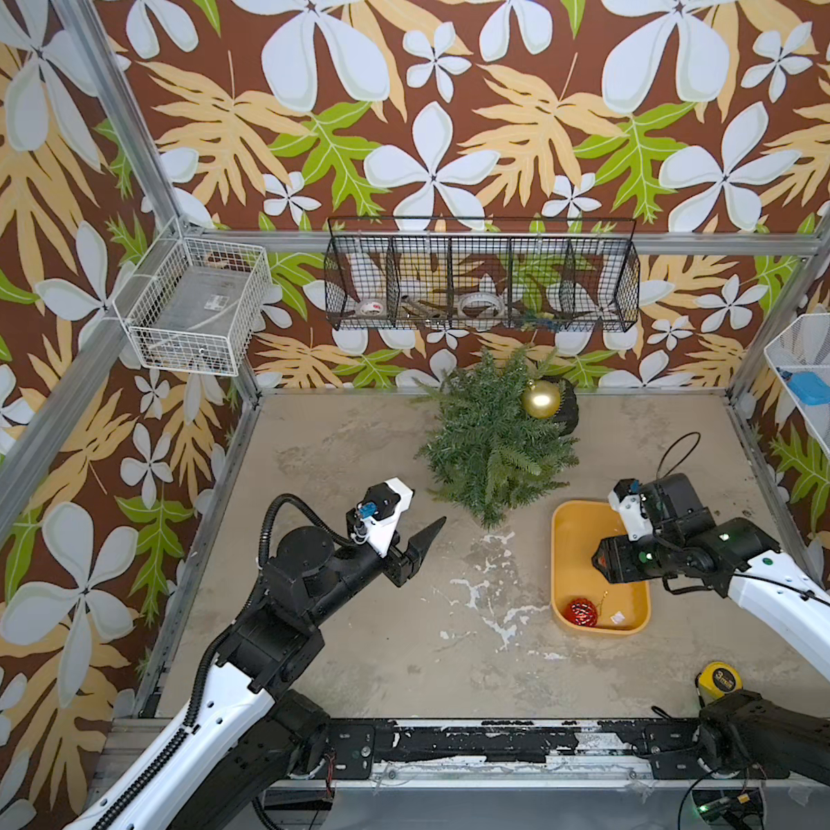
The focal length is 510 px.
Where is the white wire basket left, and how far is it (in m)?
(194, 304), 0.870 m
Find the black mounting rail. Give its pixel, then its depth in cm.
(655, 746), 75.7 cm
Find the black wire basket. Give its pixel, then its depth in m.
(547, 274), 0.991 m
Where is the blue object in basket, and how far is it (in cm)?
(808, 385), 87.7 cm
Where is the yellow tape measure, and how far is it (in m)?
(715, 678), 0.802 m
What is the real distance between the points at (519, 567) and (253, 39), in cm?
93.0
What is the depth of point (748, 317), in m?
1.107
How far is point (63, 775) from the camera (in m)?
0.678
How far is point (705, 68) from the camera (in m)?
0.754
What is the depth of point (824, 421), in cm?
95.3
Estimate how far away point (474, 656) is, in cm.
84.9
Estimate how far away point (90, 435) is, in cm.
73.2
